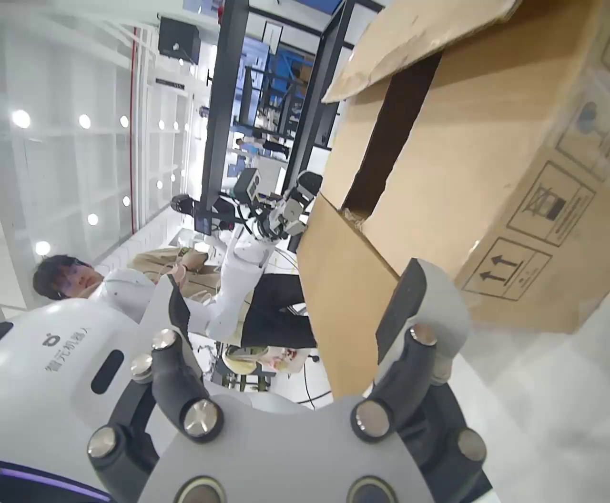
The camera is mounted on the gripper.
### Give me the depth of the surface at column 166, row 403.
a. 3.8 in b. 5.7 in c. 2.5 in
c

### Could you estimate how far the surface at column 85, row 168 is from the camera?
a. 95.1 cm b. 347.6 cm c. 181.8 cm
b

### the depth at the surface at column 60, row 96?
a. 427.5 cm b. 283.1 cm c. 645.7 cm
b

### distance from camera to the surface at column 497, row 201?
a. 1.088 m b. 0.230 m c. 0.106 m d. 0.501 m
c

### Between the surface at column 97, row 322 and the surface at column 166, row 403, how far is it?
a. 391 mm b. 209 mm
a

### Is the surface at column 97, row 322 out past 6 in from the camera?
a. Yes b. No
a

